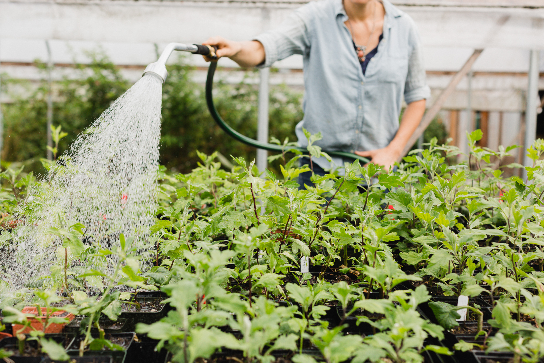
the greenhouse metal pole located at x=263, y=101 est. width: 0.04m.
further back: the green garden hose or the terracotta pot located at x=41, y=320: The green garden hose.
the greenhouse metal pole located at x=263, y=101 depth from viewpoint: 2.63m.
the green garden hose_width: 0.02m.
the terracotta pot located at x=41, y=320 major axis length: 0.11m.
